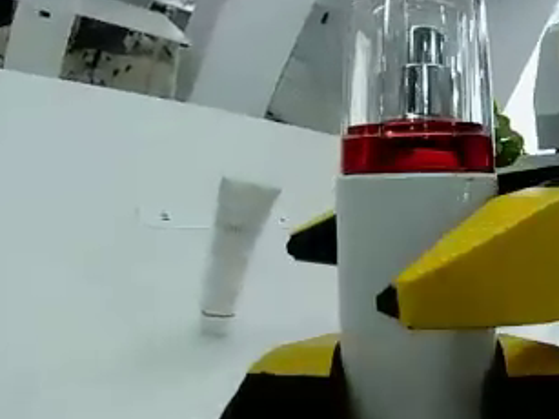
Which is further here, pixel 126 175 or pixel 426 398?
pixel 126 175

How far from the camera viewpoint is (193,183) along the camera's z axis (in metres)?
0.709

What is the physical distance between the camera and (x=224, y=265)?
0.375 m

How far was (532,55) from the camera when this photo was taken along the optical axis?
1949 millimetres

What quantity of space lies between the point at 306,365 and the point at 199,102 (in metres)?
2.815

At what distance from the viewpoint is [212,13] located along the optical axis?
249.8 cm

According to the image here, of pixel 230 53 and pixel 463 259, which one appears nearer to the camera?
pixel 463 259

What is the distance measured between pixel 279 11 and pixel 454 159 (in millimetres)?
2852

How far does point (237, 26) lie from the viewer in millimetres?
2501

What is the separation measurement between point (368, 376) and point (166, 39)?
236.8cm

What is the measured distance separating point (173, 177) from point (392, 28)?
0.661 m

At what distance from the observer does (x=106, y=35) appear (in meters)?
2.678

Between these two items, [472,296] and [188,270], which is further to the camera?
[188,270]

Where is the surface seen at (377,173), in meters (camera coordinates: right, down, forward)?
(0.021, -0.007, 0.079)

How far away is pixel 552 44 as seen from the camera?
4.92 inches

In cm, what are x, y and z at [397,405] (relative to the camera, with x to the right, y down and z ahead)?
(2.4, 4.7, 8.1)

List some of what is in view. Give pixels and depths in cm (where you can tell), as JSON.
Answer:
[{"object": "small white tube", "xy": [232, 245], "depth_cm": 36.6}, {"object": "wide white table", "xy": [28, 190]}, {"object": "white pump bottle", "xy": [417, 408], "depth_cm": 7.9}]

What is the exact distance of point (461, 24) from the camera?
0.073 metres
